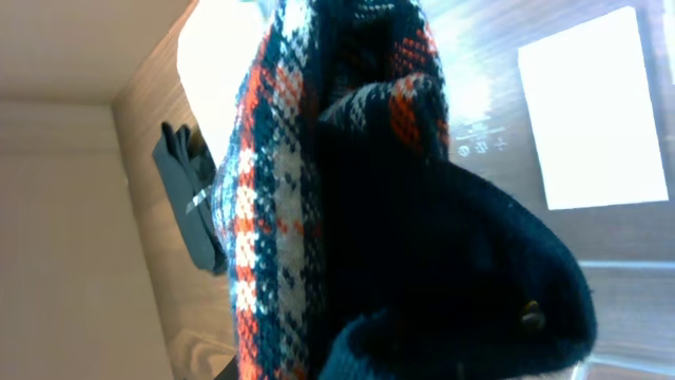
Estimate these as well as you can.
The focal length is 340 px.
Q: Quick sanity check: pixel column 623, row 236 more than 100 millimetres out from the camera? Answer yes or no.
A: yes
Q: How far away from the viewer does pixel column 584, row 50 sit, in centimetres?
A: 23.2 centimetres
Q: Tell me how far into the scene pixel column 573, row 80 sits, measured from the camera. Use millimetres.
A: 238 millimetres
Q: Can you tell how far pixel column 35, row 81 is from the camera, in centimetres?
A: 65.9 centimetres
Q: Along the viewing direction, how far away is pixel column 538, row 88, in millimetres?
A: 253 millimetres
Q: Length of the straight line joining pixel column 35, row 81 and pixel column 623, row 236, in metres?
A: 0.921 metres
